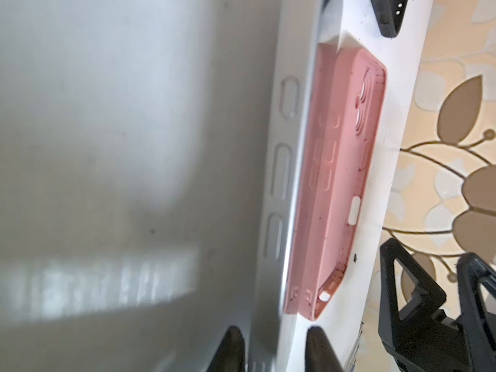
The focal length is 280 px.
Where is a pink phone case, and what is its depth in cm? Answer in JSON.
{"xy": [346, 94], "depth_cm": 13.8}
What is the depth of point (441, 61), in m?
0.493
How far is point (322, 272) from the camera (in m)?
0.170
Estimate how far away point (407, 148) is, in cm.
52.1
